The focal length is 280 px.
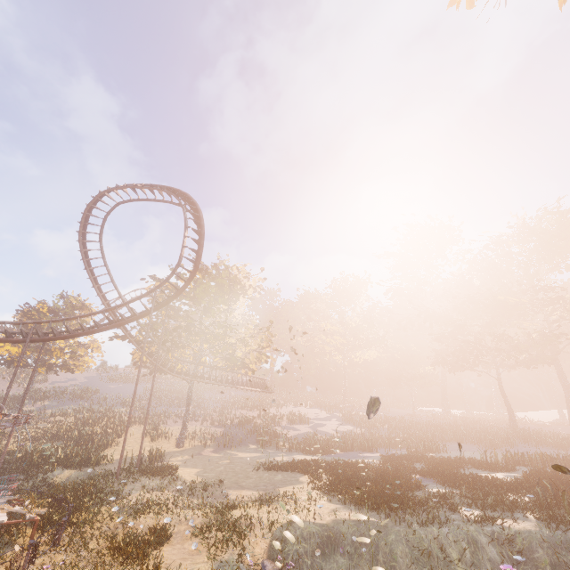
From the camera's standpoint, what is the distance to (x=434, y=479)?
52.9ft

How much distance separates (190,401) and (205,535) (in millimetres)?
21809

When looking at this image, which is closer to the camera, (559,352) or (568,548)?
(568,548)

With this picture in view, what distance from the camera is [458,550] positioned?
344 inches

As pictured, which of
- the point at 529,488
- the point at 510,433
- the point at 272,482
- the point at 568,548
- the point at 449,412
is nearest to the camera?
the point at 568,548

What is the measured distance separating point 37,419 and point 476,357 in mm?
59113

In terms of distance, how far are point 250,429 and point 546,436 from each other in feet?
119

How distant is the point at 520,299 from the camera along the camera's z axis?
43.2 m

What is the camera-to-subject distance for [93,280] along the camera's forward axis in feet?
91.2

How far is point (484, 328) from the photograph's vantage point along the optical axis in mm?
47969

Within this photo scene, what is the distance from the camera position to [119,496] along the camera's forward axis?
13.5m

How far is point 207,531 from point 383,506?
6691 mm

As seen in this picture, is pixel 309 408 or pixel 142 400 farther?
pixel 309 408

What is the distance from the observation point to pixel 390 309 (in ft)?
191

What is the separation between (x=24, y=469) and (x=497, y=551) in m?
25.6

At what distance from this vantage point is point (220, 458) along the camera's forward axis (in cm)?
2453

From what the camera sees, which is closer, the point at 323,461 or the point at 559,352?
the point at 323,461

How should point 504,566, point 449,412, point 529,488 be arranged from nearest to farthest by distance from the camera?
point 504,566 → point 529,488 → point 449,412

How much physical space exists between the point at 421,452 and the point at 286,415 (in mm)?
20652

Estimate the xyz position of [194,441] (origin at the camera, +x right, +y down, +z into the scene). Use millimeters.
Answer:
(-9089, 15716, 28656)

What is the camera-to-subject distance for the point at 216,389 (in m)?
68.2

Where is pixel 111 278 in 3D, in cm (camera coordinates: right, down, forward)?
(-1742, -67, 2866)

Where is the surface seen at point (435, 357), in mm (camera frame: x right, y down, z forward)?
(26220, 12607, 49500)
